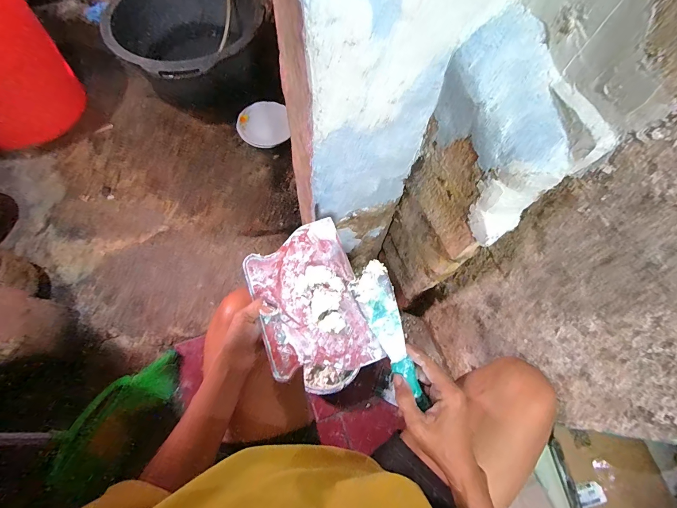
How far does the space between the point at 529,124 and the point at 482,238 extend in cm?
15.4

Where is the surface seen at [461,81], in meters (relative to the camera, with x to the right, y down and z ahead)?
(0.141, -0.198, 0.370)

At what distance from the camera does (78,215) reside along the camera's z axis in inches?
39.67

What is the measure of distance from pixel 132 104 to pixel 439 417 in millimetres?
1343

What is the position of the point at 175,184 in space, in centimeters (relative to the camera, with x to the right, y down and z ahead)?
(-53.8, -23.1, 106.8)

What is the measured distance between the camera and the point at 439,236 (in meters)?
0.55

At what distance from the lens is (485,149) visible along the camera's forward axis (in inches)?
14.99

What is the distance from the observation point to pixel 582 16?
28.4 cm

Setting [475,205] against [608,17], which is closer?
[608,17]

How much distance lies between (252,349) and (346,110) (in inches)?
12.83

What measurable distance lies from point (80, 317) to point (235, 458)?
79.7cm

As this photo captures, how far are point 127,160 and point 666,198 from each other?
1.30 meters

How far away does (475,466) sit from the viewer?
13.54 inches

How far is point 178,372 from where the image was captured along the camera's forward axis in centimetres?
81.2

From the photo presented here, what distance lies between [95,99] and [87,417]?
1.01 metres

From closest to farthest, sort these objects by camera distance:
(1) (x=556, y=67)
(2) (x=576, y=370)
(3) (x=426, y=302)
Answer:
(1) (x=556, y=67), (2) (x=576, y=370), (3) (x=426, y=302)

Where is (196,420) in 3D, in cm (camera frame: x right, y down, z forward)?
(-17.8, 20.9, 40.5)

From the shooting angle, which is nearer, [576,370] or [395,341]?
[395,341]

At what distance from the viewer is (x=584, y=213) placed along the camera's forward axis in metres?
0.34

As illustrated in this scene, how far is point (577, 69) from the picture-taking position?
0.995 feet

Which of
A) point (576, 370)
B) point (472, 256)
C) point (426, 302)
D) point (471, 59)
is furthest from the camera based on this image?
point (426, 302)

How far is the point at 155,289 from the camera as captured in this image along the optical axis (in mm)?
884

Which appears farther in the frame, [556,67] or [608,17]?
[556,67]
